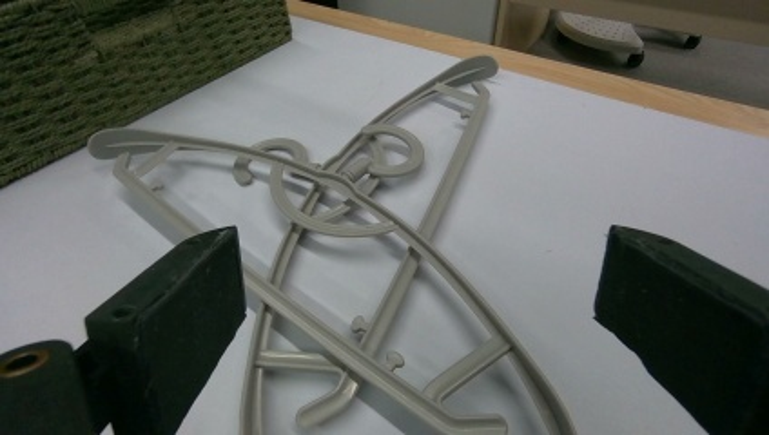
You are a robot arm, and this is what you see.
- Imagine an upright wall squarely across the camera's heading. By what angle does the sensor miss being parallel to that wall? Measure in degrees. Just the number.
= 47
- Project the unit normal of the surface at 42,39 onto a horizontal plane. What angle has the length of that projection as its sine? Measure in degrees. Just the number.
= 86
